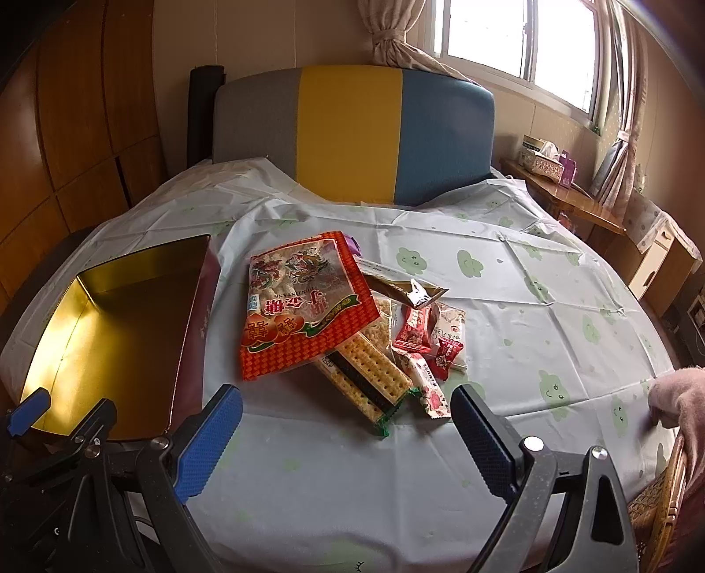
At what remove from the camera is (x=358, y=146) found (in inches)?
33.72

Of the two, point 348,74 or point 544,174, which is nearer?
point 348,74

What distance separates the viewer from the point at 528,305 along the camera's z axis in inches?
13.12

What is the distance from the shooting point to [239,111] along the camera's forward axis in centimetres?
80.3

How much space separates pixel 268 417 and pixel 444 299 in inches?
9.86

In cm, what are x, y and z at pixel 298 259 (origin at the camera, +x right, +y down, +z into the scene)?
(-5.7, -5.7, 31.5)

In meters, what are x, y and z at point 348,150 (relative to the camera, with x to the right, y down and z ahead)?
(0.008, -0.574, 0.868)

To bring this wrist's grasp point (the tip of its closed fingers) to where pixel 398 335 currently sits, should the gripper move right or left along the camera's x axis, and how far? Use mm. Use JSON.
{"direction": "right", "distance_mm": 51}

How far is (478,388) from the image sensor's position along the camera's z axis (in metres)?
0.240

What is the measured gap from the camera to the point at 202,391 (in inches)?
8.71

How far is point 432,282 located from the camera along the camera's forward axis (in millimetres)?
352

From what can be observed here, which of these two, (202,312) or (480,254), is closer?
(202,312)

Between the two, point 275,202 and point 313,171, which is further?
point 313,171

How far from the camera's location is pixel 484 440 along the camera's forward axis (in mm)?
73

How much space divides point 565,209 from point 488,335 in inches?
32.54

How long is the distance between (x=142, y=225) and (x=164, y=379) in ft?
1.498

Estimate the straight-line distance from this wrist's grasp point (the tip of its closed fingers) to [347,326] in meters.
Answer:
0.097

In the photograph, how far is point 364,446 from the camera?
0.655ft

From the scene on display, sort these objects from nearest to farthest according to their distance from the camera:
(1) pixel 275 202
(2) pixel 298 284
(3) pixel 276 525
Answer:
(3) pixel 276 525 < (2) pixel 298 284 < (1) pixel 275 202

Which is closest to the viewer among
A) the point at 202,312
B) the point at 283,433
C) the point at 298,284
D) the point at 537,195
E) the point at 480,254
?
the point at 283,433

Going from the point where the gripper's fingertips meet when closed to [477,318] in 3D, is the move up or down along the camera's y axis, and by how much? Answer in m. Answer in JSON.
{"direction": "up", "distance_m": 0.023}

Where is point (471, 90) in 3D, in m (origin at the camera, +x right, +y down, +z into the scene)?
(0.466, -0.811, 0.683)

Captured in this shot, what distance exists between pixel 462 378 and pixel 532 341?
0.422 feet

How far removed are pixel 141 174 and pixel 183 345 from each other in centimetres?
139.2

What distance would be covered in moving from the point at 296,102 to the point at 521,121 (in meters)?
1.090

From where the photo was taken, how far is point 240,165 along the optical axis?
784 millimetres

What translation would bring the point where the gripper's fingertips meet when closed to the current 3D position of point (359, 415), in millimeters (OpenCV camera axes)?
(10, 56, 90)
